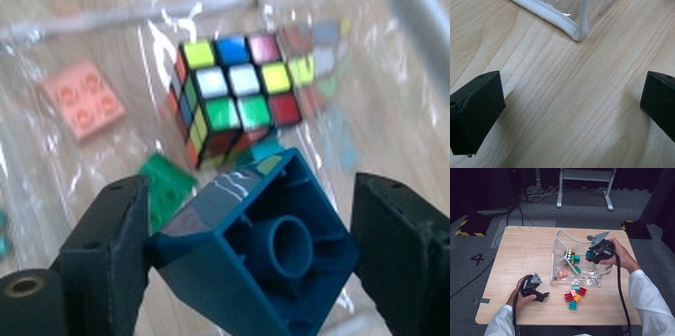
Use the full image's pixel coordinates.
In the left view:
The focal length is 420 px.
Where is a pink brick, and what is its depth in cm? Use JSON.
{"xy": [83, 97], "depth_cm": 23.8}
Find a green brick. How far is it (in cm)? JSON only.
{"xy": [166, 183], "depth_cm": 23.7}
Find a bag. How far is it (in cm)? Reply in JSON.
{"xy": [26, 162], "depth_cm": 24.1}
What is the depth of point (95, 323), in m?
0.069
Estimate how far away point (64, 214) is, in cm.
23.9
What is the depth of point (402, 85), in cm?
32.8
